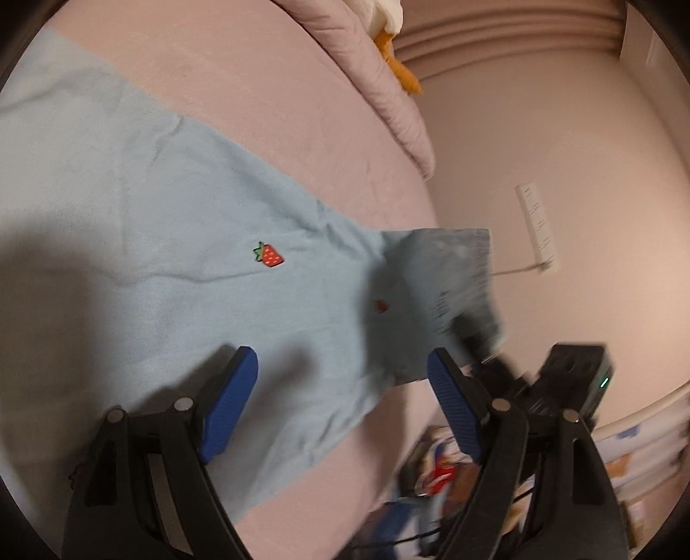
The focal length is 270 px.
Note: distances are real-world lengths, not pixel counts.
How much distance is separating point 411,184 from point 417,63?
3.747 ft

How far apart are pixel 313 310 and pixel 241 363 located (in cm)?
8.3

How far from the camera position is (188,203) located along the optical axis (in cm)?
10.3

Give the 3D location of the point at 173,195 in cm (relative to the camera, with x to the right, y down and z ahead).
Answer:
(-7.7, -3.8, 9.5)

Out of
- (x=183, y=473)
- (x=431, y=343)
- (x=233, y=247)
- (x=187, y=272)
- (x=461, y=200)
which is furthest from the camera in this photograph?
(x=461, y=200)

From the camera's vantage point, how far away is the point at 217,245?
11.5 centimetres

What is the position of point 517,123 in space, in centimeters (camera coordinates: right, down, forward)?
(86.9, -79.3, 94.2)

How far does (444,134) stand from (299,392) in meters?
1.418

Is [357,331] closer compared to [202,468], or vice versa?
[202,468]

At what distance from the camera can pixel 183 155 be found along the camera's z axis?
0.101 metres

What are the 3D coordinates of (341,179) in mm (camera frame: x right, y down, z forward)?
(-3, -109, 270)

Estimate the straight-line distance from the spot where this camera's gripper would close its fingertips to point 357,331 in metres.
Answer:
0.085

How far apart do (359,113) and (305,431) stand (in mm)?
470

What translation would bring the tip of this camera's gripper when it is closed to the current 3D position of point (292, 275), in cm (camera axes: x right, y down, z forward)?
(-3.2, -3.8, 3.1)

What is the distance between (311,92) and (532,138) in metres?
1.249

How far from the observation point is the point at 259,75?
176 mm

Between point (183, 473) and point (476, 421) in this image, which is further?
point (476, 421)

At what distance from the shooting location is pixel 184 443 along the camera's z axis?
50 mm

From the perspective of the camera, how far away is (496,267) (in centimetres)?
102.8

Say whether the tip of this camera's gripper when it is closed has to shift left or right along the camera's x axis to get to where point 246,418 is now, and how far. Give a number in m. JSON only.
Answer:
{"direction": "left", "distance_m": 0.046}

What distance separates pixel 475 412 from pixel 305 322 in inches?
4.60

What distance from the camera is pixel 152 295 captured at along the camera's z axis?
0.082m

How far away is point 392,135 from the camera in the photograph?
58.5 cm

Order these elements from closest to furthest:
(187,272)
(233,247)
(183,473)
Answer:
(183,473), (187,272), (233,247)

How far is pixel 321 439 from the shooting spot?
14.4cm

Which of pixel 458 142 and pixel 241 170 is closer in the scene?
pixel 241 170

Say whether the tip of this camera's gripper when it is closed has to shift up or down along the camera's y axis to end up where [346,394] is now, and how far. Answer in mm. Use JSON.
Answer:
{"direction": "down", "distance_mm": 47}
